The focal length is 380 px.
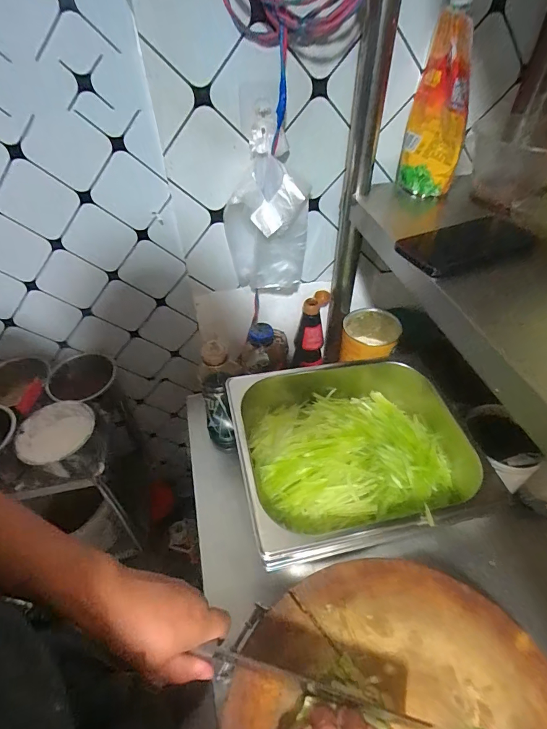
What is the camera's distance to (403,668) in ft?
1.39

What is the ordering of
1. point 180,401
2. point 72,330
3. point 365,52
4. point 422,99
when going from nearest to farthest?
point 365,52
point 422,99
point 72,330
point 180,401

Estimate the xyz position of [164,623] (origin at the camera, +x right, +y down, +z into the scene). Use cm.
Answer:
(-9.7, 22.9, 34.0)

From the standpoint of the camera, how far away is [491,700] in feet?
1.33

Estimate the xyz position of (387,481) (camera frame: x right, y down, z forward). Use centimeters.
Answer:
(15.9, 16.2, 53.3)

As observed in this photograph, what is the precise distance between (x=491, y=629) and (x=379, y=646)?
0.13 metres

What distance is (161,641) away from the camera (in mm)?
332

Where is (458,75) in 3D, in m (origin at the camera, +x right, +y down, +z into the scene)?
(0.215, -0.335, 0.446)

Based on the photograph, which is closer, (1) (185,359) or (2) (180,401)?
(1) (185,359)

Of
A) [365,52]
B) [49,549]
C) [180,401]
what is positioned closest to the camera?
[49,549]

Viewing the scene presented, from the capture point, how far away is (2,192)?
2.016ft

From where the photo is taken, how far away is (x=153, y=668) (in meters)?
0.33

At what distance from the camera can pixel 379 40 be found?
1.446 feet

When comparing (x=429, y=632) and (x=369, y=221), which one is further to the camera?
(x=369, y=221)

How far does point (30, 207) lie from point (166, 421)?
62.3cm

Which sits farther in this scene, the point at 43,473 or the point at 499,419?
the point at 43,473

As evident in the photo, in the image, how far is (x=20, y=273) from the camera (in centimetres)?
71.8

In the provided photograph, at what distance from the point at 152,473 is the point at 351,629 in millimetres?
875

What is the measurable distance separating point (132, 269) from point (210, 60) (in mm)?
383

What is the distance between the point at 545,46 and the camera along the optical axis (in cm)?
50.3

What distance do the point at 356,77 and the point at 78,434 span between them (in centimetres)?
74.9

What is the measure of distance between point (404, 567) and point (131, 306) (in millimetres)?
686

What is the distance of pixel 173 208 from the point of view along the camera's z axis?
664 millimetres
